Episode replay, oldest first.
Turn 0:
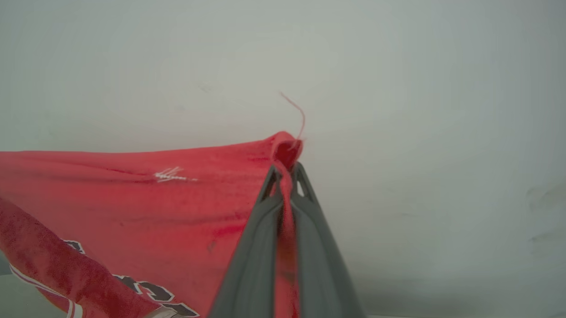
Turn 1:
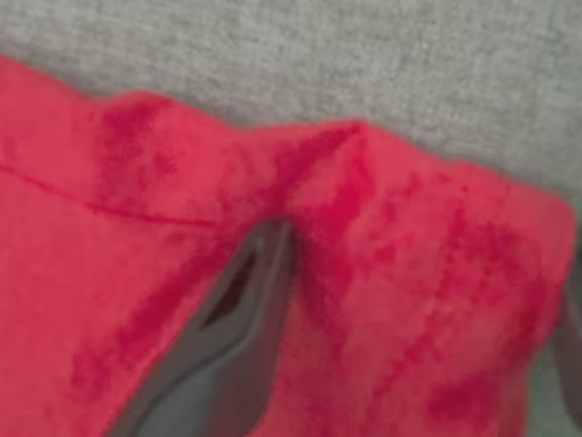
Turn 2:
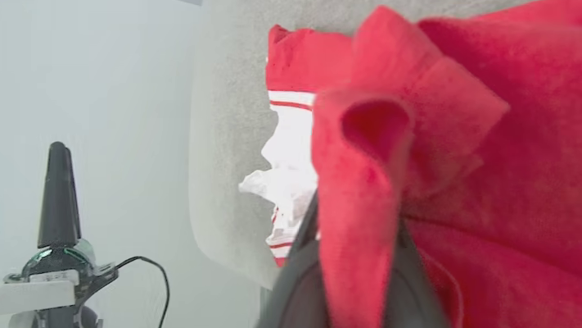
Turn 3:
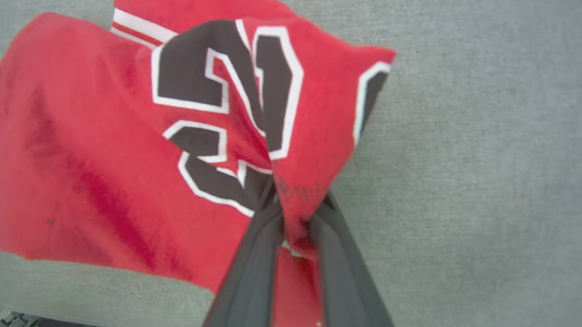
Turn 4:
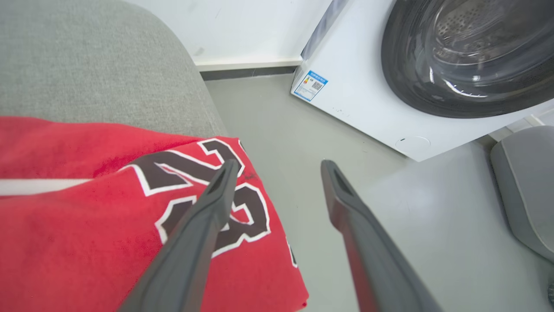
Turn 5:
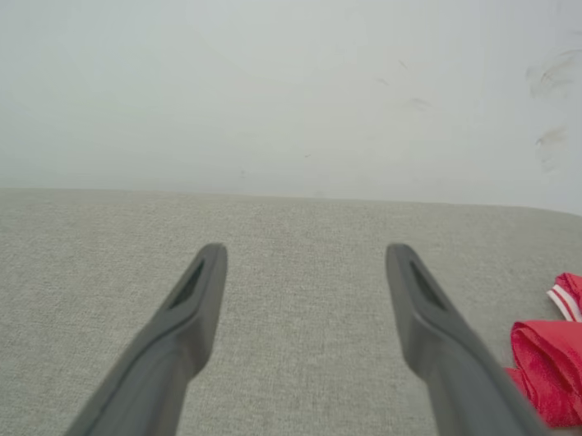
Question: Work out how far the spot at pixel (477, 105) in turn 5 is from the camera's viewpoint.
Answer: Depth: 58.0 centimeters.

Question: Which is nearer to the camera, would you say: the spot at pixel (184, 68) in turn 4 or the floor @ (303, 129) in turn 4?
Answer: I'd say the spot at pixel (184, 68) in turn 4.

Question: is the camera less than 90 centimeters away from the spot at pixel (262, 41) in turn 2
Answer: Yes

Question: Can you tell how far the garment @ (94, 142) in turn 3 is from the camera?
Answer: I'd estimate 15.1 centimeters.

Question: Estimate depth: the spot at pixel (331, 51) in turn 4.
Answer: The spot at pixel (331, 51) in turn 4 sits about 55.8 centimeters away.

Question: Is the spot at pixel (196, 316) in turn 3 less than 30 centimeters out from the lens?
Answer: Yes

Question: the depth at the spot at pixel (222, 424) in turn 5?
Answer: I'd estimate 22.3 centimeters.

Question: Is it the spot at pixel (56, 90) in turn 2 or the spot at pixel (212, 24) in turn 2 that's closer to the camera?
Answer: The spot at pixel (212, 24) in turn 2 is nearer.

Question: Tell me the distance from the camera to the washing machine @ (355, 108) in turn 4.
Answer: Approximately 67.8 centimeters.

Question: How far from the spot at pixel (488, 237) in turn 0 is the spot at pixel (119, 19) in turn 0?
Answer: Estimated: 58.7 centimeters.

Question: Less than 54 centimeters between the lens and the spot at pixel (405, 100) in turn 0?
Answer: Yes

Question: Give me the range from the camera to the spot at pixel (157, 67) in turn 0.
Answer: 25.7 centimeters or so.

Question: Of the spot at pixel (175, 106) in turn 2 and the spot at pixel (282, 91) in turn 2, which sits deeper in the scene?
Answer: Farther: the spot at pixel (175, 106) in turn 2

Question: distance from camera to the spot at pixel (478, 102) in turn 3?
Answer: I'd estimate 13.0 centimeters.

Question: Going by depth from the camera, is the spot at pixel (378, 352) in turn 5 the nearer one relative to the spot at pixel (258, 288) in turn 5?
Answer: Yes

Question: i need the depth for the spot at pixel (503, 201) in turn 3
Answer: Roughly 13.0 centimeters from the viewpoint.

